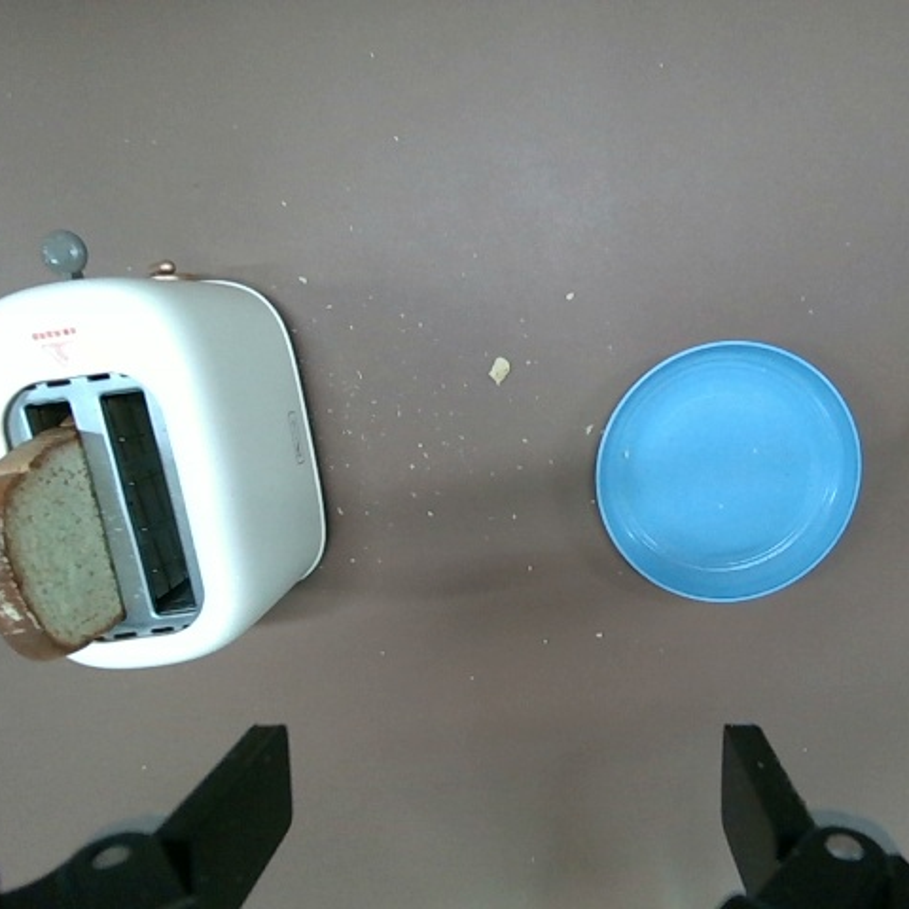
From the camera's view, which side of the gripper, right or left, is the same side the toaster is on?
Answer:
left
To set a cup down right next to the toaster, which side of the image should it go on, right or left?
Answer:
left
